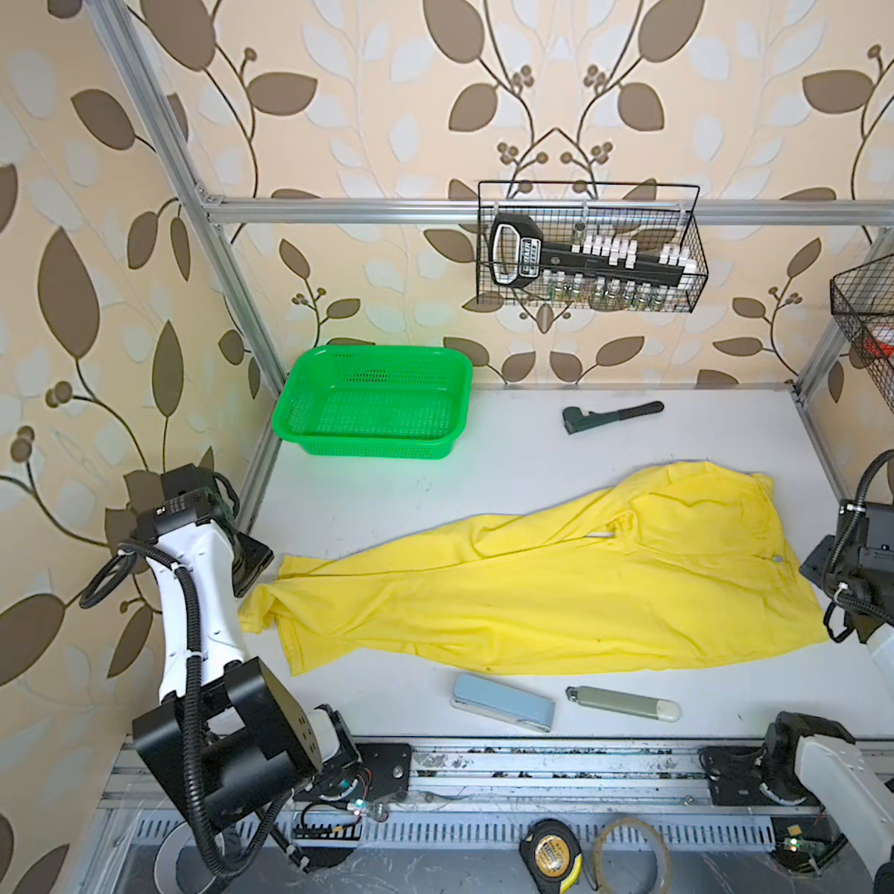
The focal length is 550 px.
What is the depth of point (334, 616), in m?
0.885
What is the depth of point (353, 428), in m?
1.160
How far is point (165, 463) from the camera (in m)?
0.866
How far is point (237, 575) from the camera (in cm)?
66.5
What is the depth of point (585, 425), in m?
1.149
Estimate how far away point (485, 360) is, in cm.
120.7
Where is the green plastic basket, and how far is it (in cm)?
(346, 401), 120.5 cm
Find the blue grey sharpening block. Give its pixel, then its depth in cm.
(474, 691), 78.7 cm
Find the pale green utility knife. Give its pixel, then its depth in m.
(632, 705), 0.811 m
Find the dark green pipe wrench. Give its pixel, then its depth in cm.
(574, 420), 115.6 cm
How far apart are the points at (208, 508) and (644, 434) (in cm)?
85.5
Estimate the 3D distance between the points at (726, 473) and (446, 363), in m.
0.603
